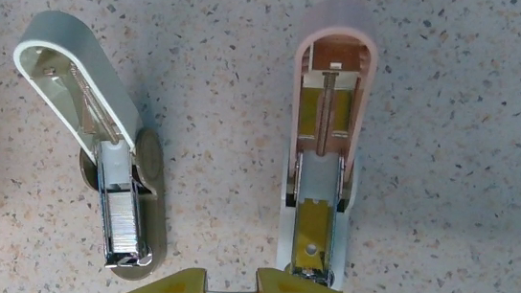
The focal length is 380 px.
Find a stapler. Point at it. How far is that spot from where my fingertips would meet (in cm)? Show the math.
Where the fingertips would meet: pixel (231, 287), depth ≈ 9.3 cm
Stapler: pixel (335, 57), depth ≈ 10.0 cm
Ahead = object depth - fingertip depth = 10.0 - 9.3 = 0.7 cm
Right of the fingertips ≈ 2.8 cm
Down from the fingertips ≈ -5.9 cm
Distance = √(ahead² + right² + down²) = √(0.7² + 2.8² + (-5.9)²) = 6.6 cm
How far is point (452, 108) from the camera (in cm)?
15.1
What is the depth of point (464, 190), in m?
0.149
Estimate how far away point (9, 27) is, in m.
0.194
